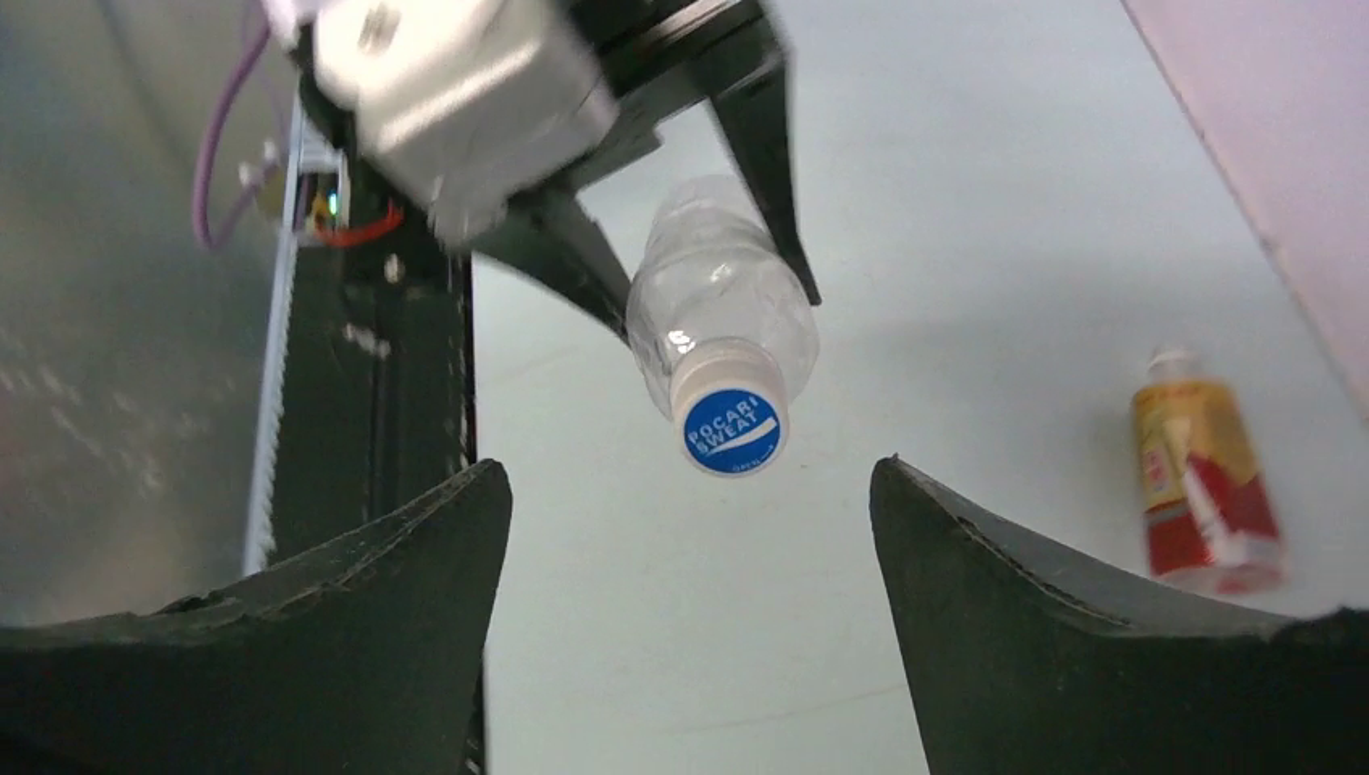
The spot occupied by the round blue label at 733,420 is where the bottle at 720,314 needs to end up; what move in the camera's left/right, up/down and forward/back directions gets it there? Give it in metres.
right by 0.002, down by 0.029 and back by 0.029
Does the round blue label span less than 0.042m in width? (Y/N)
Y
